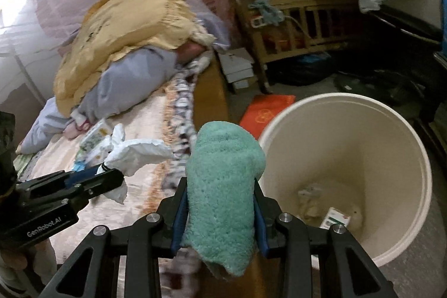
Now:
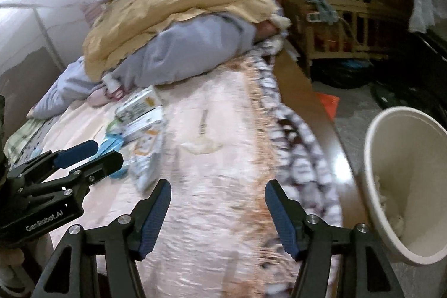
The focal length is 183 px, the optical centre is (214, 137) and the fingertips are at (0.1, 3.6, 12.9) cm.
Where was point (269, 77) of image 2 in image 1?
[185, 96]
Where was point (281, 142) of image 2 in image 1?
[179, 154]
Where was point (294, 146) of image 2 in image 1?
[182, 156]
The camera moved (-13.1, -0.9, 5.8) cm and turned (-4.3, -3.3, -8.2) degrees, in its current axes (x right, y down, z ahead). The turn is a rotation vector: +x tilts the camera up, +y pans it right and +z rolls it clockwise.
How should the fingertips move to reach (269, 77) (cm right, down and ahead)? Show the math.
Match in image 1: (185, 96)
Lens distortion: too large to triangulate
Estimated depth ≈ 32.1 cm
Right of the camera ≈ 10.3 cm
Down from the camera ≈ -11.3 cm
From the fingertips = (right, down, depth) − fingertips = (10.3, -11.3, 32.1) − (0.1, 3.6, 12.9) = (10.2, -14.9, 19.2) cm
Would the fingertips close on that exact spot? no
